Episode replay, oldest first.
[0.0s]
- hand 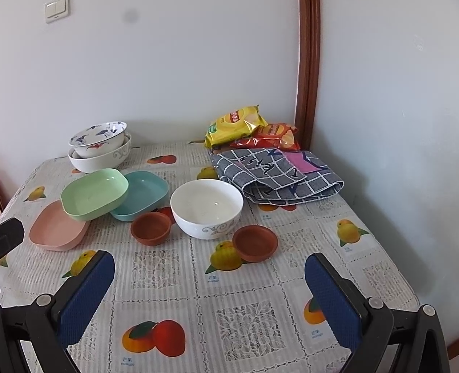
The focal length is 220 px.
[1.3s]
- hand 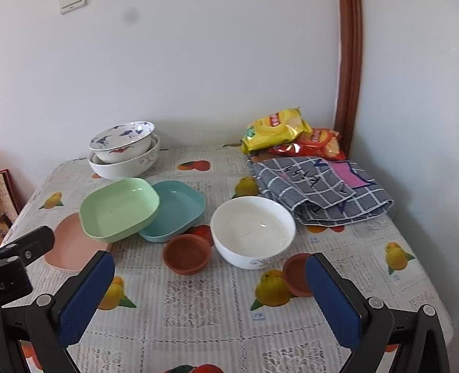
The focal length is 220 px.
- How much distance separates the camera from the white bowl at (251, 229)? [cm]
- About 36.1 centimeters.
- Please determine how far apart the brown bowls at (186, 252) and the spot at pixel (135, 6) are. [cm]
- About 62.7 centimeters.
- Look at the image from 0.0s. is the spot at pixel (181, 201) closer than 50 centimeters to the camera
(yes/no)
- Yes.
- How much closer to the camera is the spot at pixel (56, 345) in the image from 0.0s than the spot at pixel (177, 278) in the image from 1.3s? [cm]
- 27.0 centimeters.
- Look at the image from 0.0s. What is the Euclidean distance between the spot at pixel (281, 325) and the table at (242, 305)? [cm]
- About 6.3 centimeters.
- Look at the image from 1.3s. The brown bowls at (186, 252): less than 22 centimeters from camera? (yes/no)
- No.
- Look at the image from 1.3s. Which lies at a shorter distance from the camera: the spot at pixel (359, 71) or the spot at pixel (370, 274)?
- The spot at pixel (370, 274).
